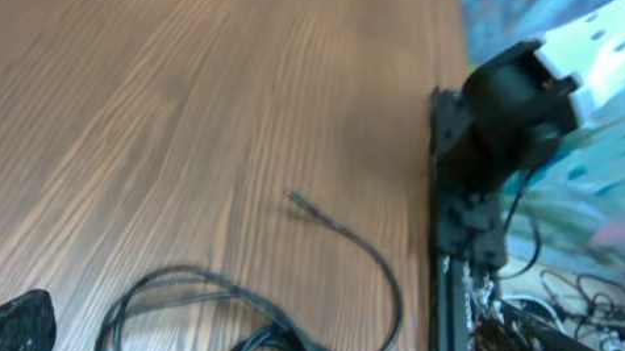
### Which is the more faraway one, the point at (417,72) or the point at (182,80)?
I think the point at (417,72).

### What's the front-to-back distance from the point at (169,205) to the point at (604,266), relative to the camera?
I'd say 114.3 cm.

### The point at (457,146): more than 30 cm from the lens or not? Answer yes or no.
Yes.

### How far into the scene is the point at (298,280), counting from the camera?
Roughly 38.4 cm.

